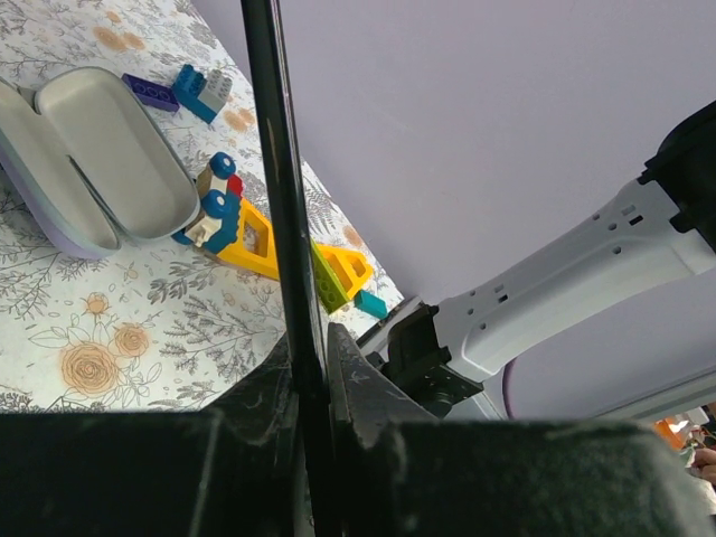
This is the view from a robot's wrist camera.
is the point at (633, 272) closer than 10 centimetres to the camera
No.
is the point at (538, 307) closer than 20 centimetres to the camera
No.
is the point at (77, 385) closer than 10 centimetres to the camera
No.
is the point at (317, 170) closer than 60 centimetres to the camera
No.
is the point at (101, 327) closer than 90 centimetres to the camera
Yes.
is the point at (30, 451) closer than 7 centimetres to the camera
Yes.
How far is the point at (399, 100) from me, looking through this camera? Round it.
72 centimetres.
I'm wondering how far the point at (538, 307) is from the point at (317, 170). Round it.
51 centimetres.
